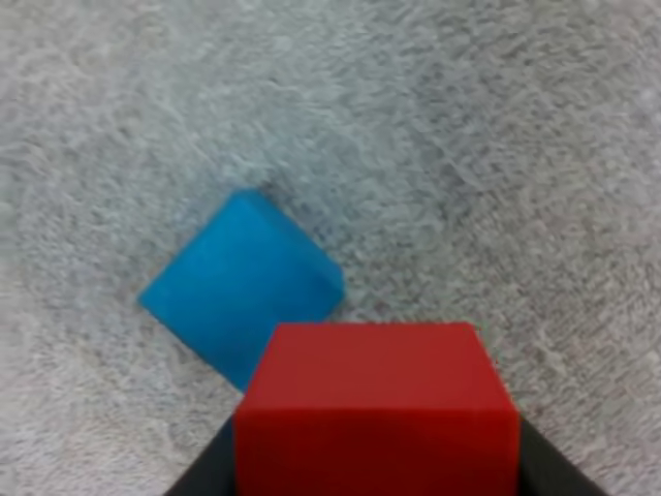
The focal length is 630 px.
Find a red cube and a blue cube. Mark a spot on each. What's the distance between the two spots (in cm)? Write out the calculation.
Red cube: pixel (354, 408), depth ≈ 8.3 cm
Blue cube: pixel (251, 274), depth ≈ 16.9 cm
Gap in the image plane ≈ 3.0 cm
Depth gap = 16.9 - 8.3 = 8.6 cm
Total distance = sqrt(gap in the image plane^2 + depth gap^2) = sqrt(3.0^2 + 8.6^2) = 9.1 cm
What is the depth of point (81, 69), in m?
0.20
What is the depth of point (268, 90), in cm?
19.8
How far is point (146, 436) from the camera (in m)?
0.21
